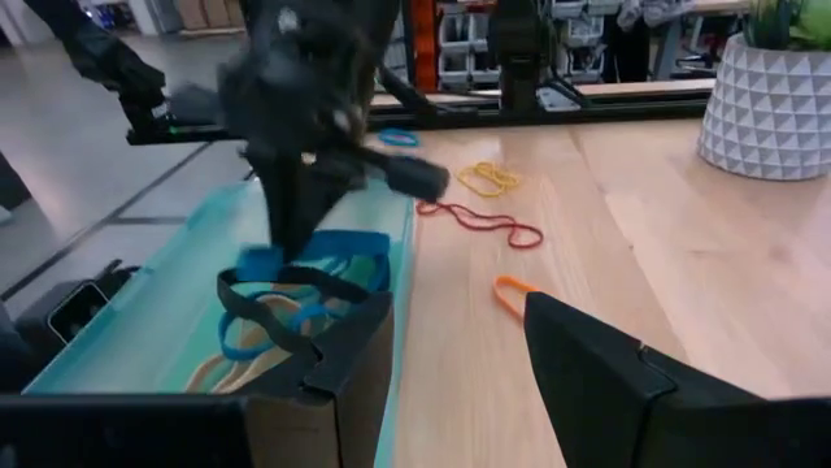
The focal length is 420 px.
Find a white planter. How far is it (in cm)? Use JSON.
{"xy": [766, 130], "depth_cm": 41.5}
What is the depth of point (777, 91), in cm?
39.6
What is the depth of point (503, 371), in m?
0.275
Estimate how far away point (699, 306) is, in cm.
30.5
